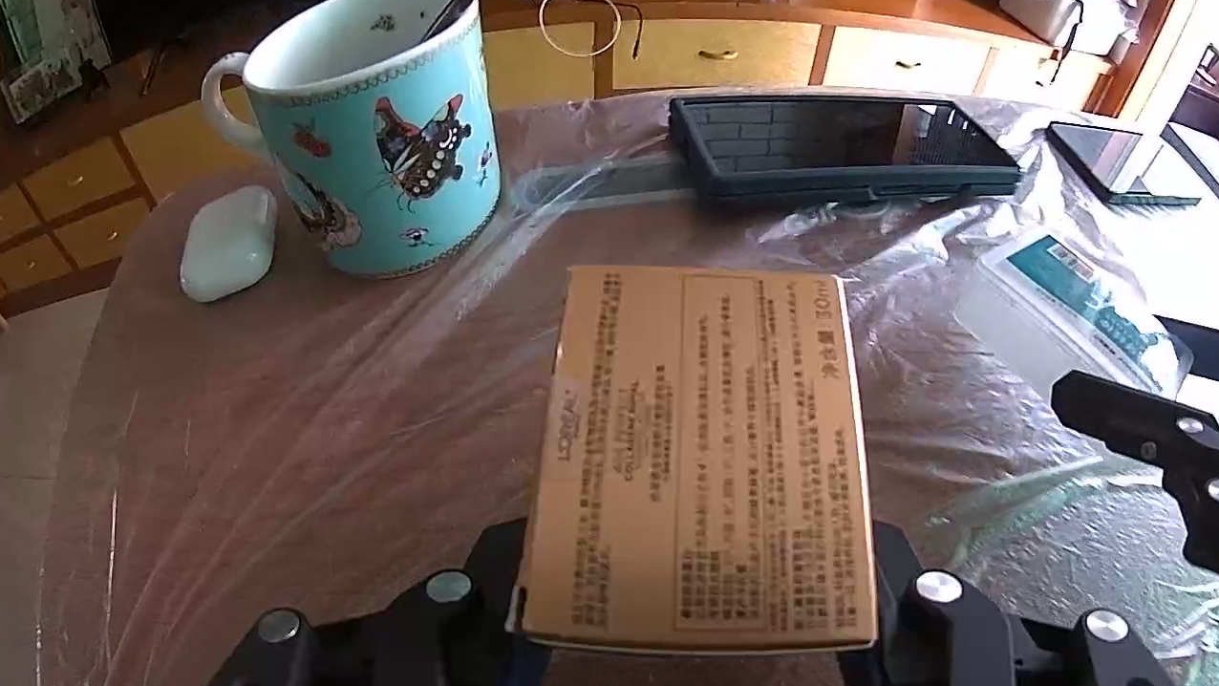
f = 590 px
The turquoise butterfly mug should sit in the middle of the final image. Trimming is not allowed, only adding canvas: which side, right or left? -> left
If the only one of the phone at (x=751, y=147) and the turquoise butterfly mug left unmoved is the one nearest the lens, is the phone left unmoved? -> no
Scanning the image left to right, which of the phone or the turquoise butterfly mug would the arm reach last? -> the phone
